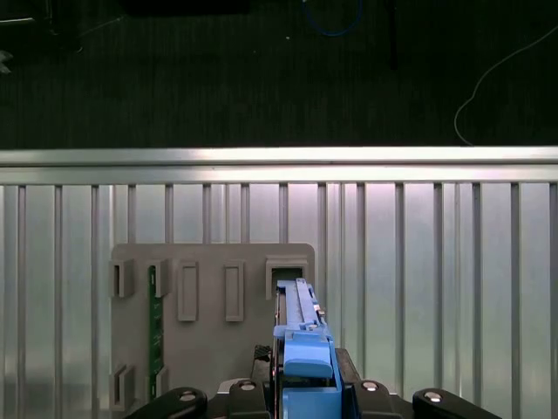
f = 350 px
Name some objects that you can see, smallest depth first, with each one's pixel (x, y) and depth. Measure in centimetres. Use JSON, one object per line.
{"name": "green circuit board", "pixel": [155, 342], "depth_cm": 33.2}
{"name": "gray plastic fixture board", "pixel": [183, 315], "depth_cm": 34.0}

